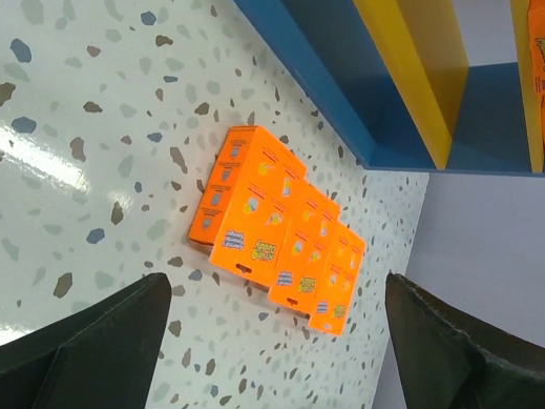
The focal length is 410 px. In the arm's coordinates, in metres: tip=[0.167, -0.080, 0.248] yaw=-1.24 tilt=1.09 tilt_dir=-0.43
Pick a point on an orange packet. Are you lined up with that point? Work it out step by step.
Orange packet: pixel (307, 246)
Where the gripper would land if it went straight down: (15, 217)
Error right in the image: about 0.308 m
Error up in the image: about -0.070 m
Image right, in the arm's axes = (cos(yaw), sin(yaw)) = (cos(-1.24), sin(-1.24)) = (0.325, -0.946)
Image up, in the arm's axes = (-sin(yaw), cos(yaw)) = (0.946, 0.325)
Move = error right * image right + error up * image up = 0.308 * (0.325, -0.946) + (-0.070) * (0.946, 0.325) = (0.034, -0.314) m
New position = tip + move = (0.167, -0.080) + (0.034, -0.314) = (0.201, -0.394) m
Distance to move = sqrt(0.034^2 + (-0.314)^2) = 0.316 m
Lined up (within 0.02 m)? 0.316 >= 0.02, so no
